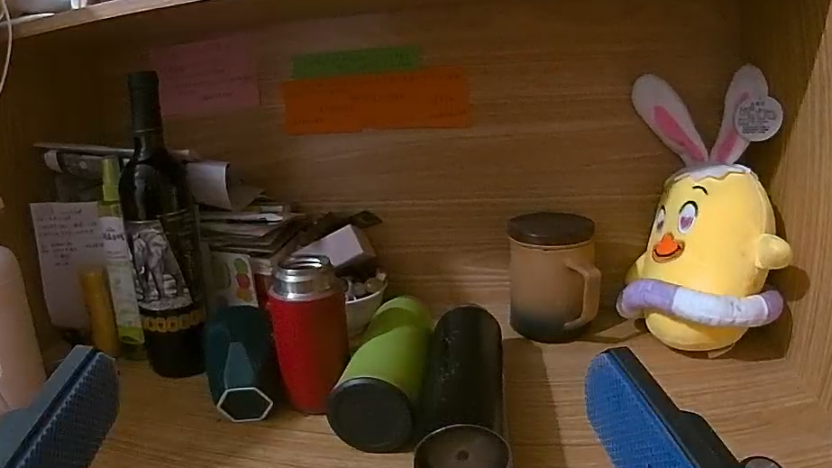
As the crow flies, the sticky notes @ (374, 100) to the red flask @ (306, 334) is 29.0cm.
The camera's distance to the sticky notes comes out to 61.4cm.
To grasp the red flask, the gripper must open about 6.1cm.
